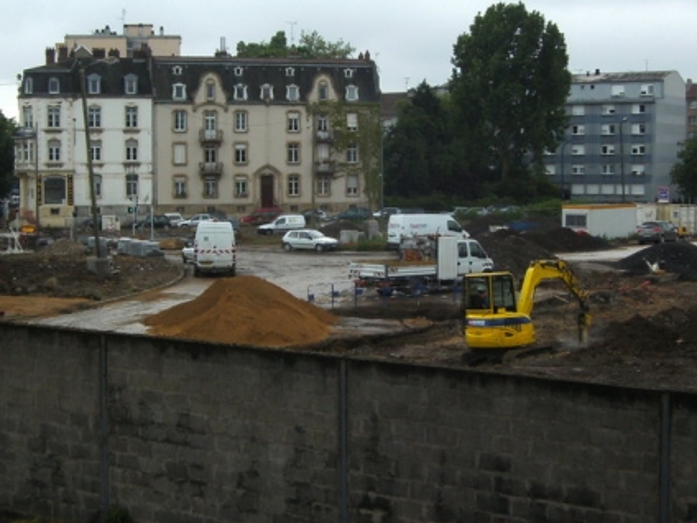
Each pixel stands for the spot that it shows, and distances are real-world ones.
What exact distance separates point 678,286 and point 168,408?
3320 centimetres

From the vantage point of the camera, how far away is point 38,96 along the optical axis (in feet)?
263

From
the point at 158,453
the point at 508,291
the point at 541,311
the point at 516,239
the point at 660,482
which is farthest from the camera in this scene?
the point at 516,239

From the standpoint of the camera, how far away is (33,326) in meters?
12.9

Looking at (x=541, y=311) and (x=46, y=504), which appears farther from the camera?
(x=541, y=311)

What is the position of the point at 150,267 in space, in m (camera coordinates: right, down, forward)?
(-9.39, 0.27, 49.83)

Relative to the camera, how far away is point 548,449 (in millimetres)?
8899

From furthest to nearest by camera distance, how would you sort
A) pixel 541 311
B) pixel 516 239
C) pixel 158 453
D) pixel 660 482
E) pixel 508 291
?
pixel 516 239, pixel 541 311, pixel 508 291, pixel 158 453, pixel 660 482

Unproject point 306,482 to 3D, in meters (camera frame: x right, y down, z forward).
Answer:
(-0.42, 2.21, 10.51)

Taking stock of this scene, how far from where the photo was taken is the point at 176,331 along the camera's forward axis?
30.9 m

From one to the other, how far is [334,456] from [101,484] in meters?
3.51

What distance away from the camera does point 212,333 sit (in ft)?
97.2

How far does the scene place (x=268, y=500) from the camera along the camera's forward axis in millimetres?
10851

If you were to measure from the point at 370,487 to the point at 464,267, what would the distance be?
32.3 metres

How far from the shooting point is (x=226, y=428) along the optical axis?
1115 cm

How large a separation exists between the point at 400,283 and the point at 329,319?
24.6 ft

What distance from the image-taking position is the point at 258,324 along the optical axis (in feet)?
98.0

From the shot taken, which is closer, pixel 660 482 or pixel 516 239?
pixel 660 482

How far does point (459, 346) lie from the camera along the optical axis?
2822 cm

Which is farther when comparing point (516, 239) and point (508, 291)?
point (516, 239)

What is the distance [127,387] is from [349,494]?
3.23 m

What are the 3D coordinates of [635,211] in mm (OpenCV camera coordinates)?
(18838, -3284, 67786)

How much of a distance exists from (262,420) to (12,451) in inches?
166
